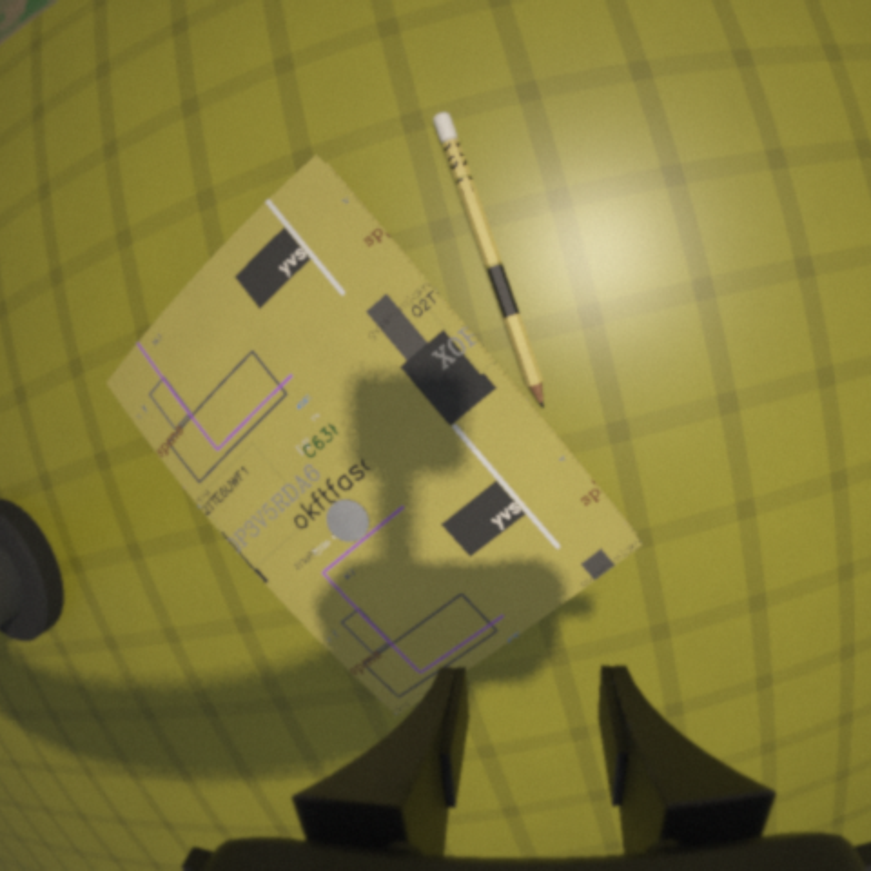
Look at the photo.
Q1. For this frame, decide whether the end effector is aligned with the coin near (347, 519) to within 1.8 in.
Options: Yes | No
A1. No

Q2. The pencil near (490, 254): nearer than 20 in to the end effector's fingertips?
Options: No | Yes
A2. Yes

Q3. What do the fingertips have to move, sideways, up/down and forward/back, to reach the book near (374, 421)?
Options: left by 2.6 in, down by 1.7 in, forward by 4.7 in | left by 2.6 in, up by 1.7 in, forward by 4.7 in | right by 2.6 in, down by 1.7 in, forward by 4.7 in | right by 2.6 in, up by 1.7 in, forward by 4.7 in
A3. left by 2.6 in, up by 1.7 in, forward by 4.7 in

